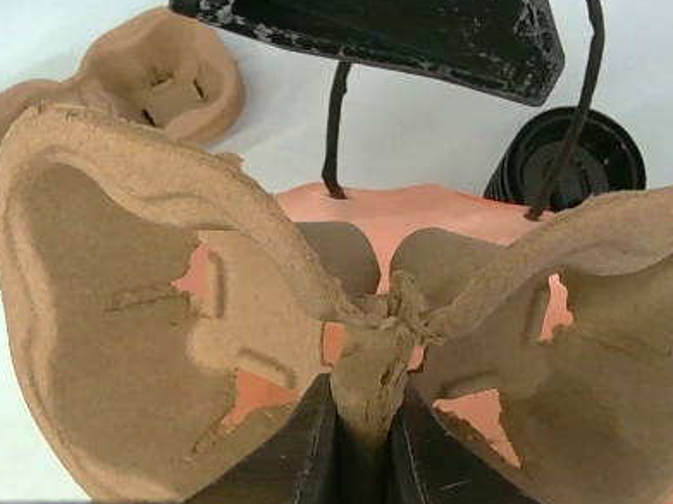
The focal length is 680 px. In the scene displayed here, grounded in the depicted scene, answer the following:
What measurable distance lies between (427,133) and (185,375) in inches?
15.38

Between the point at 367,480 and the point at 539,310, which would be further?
the point at 539,310

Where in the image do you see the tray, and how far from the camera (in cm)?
[119,288], 17.5 cm

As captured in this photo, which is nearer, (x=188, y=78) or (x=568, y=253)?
(x=568, y=253)

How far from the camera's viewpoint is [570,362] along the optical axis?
0.551ft

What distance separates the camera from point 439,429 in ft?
0.339

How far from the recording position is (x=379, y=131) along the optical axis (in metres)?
0.539

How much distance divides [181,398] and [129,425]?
0.049 feet

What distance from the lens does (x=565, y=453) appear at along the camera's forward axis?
163mm

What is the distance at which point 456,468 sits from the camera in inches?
3.45

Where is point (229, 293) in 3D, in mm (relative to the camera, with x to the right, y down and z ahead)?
(-27, 11, 171)

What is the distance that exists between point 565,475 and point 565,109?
330mm

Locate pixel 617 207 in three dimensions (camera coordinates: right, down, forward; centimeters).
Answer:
(5.1, -0.8, 12.0)

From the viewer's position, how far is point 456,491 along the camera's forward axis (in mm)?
79

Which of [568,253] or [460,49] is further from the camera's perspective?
[460,49]

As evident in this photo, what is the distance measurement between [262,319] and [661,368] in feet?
0.318

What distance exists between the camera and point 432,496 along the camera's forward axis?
0.255ft

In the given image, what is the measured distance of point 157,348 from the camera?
18.2 cm
